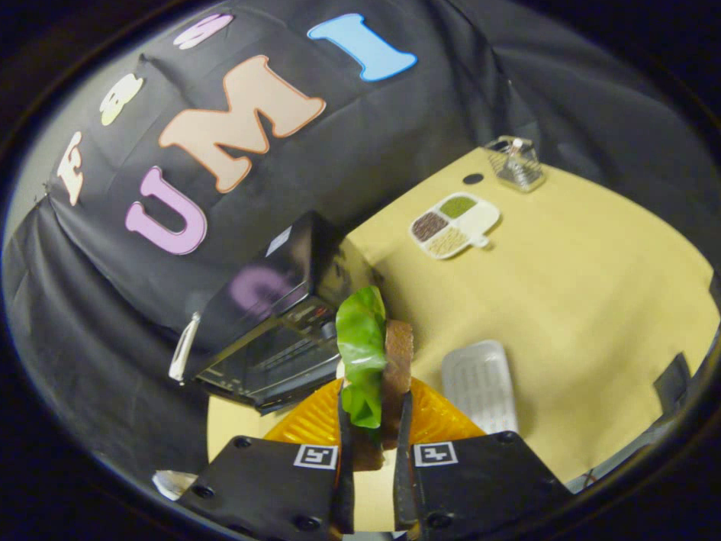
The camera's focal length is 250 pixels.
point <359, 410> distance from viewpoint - 0.092 m
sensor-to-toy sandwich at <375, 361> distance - 0.109 m
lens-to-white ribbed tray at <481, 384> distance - 0.229 m
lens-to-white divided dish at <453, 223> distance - 0.444 m
